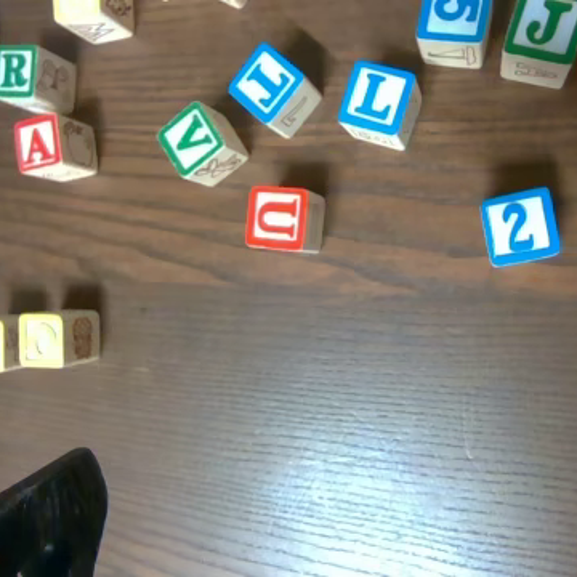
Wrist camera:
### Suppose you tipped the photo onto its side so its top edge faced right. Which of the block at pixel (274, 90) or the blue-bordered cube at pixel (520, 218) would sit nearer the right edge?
the block

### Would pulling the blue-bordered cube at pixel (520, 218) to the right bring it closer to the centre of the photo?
no

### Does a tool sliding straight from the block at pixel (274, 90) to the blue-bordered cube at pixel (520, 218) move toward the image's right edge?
yes

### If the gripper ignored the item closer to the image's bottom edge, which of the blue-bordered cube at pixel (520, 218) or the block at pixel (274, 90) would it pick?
the block

